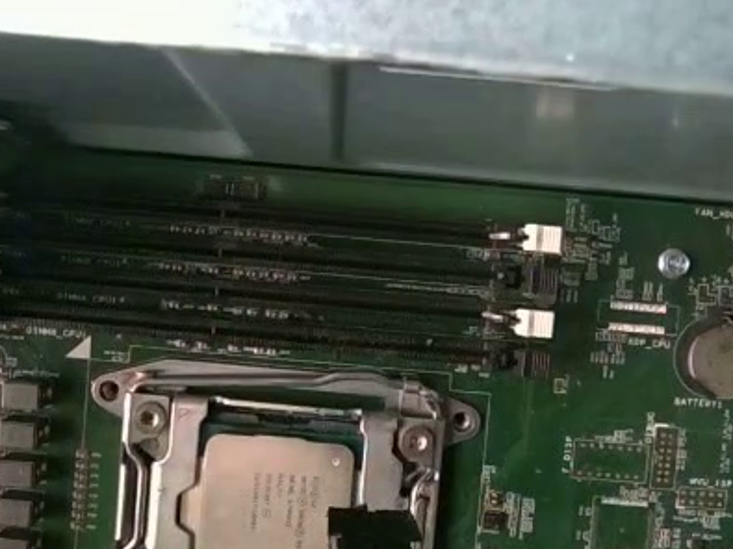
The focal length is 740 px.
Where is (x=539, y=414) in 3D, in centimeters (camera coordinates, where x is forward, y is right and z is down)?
(20.1, 4.6, 3.8)

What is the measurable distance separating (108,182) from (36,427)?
6.8 centimetres

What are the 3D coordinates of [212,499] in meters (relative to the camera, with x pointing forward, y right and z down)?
(0.190, -0.040, 0.059)

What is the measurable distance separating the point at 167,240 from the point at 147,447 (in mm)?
56

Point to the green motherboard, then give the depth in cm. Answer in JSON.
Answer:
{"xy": [607, 455], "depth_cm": 20.2}

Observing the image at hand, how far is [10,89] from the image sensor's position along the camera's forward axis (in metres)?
0.143

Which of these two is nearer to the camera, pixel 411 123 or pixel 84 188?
pixel 411 123

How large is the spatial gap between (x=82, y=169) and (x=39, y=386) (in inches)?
2.32

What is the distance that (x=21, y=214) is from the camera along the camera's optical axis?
7.56 inches

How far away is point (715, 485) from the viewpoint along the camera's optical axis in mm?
204

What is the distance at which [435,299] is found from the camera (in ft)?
0.642

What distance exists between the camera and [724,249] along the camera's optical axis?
20.1 cm

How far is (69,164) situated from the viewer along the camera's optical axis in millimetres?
193

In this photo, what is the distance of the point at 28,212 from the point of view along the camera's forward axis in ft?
0.631

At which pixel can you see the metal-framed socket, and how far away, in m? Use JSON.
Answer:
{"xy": [147, 459], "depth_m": 0.193}

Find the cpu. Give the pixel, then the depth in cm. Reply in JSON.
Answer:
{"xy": [273, 510], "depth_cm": 19.0}

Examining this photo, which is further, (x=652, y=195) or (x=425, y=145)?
(x=652, y=195)

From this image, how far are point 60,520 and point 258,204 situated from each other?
4.01 inches

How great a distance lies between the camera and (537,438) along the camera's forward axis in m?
0.201
